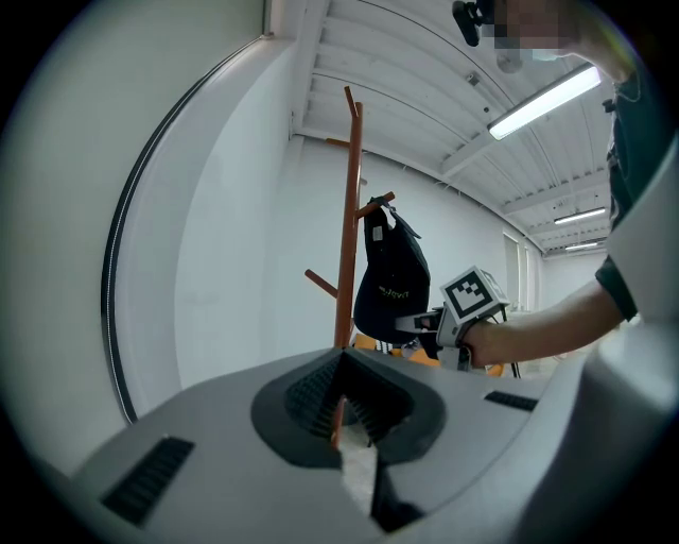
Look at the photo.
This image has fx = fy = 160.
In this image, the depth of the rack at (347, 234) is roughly 30.3 centimeters.
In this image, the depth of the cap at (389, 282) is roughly 31.2 centimeters.
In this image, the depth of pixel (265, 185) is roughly 92.3 centimeters.
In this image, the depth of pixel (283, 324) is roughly 125.0 centimeters.
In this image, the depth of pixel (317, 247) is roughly 137.0 centimeters.
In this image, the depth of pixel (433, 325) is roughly 23.3 centimeters.
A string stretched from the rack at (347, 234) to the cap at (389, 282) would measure 12.6 centimeters.
